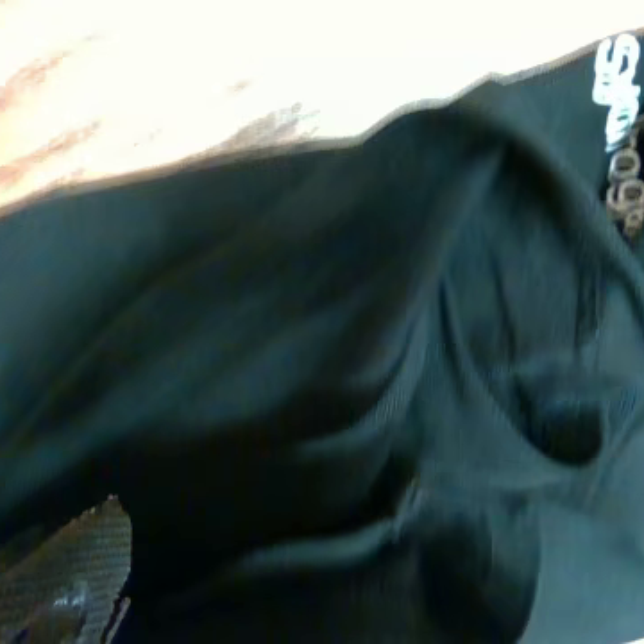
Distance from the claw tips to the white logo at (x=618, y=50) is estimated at 139 millimetres.
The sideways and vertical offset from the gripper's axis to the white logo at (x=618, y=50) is 59 millimetres right and 70 millimetres up.
